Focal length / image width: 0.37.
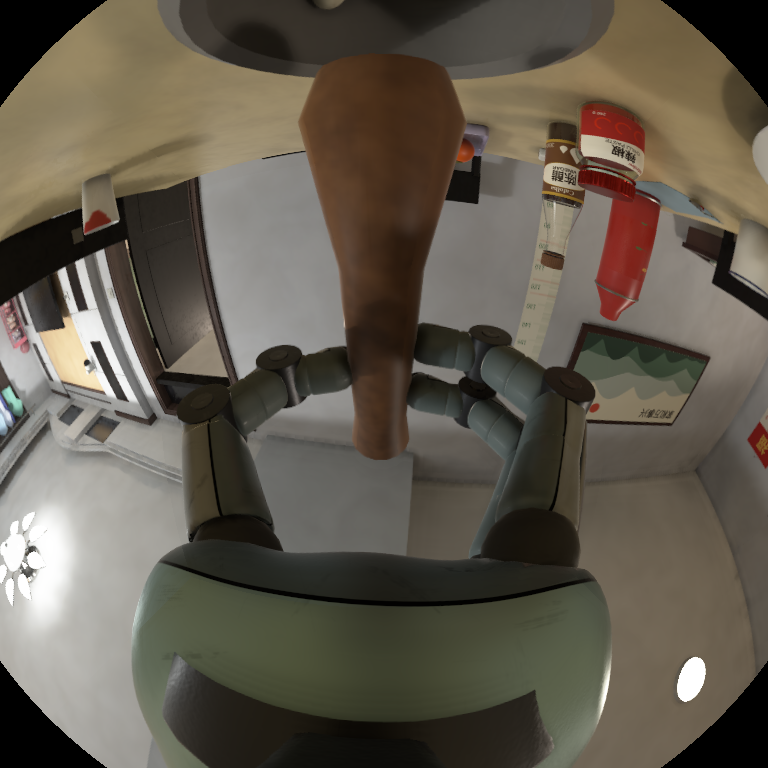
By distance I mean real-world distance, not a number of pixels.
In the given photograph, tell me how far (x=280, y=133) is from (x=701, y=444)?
12.703ft

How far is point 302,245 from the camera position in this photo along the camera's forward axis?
1.174 m

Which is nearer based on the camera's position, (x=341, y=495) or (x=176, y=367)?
(x=341, y=495)

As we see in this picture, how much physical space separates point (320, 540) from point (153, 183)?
1680 mm

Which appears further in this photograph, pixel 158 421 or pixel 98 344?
pixel 158 421

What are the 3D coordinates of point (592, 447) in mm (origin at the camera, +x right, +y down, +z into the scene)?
(1582, 482, 1727)

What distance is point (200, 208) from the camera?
1.055 metres

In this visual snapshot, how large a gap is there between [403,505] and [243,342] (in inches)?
53.13

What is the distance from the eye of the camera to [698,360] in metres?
1.119

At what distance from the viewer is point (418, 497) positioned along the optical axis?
1.988m

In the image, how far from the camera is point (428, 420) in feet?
5.656

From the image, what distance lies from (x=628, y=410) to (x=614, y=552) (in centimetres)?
112.3

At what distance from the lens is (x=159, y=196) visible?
1416 millimetres

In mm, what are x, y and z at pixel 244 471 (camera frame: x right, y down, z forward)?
(-35, 22, 63)

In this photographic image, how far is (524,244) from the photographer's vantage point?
1049 millimetres

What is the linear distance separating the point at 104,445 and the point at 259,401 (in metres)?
3.417

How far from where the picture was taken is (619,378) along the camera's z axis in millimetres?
1331

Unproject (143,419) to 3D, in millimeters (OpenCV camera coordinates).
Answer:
(-2300, 340, 2035)

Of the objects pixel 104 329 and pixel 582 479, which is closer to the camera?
pixel 582 479

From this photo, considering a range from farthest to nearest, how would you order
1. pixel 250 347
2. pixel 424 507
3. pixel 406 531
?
1. pixel 424 507
2. pixel 250 347
3. pixel 406 531

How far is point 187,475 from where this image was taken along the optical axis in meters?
0.057

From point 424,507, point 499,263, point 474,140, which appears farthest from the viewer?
point 424,507

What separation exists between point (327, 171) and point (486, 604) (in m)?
0.082
